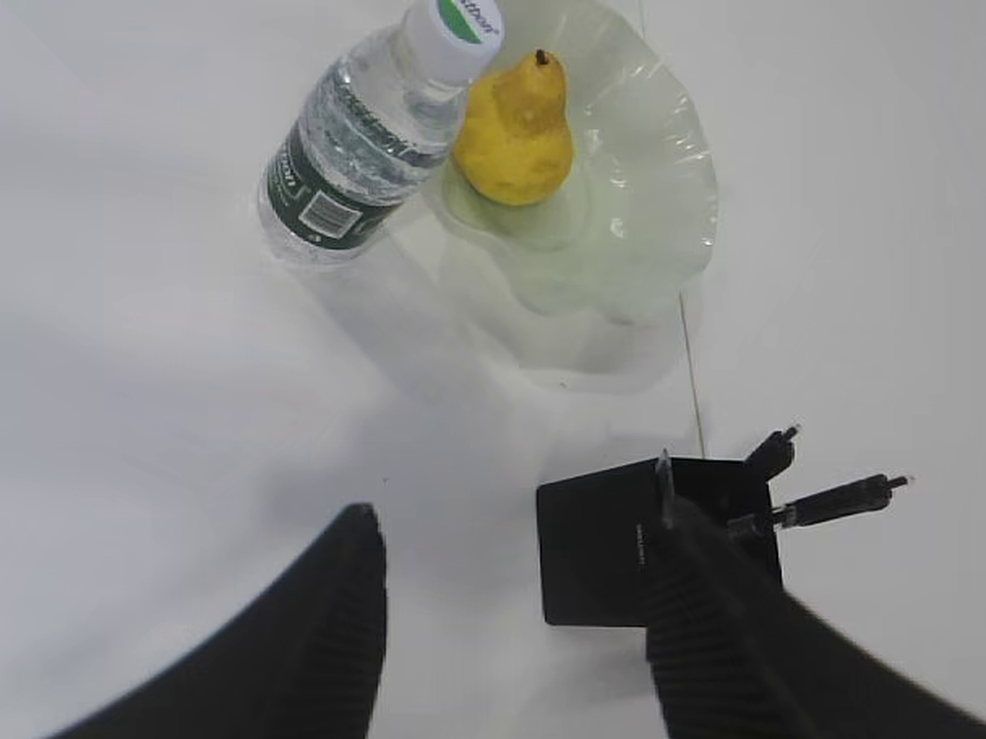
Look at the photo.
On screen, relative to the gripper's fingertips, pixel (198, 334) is higher.
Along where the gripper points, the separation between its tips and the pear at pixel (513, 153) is 34.8 cm.
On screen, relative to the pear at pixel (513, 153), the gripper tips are lower.
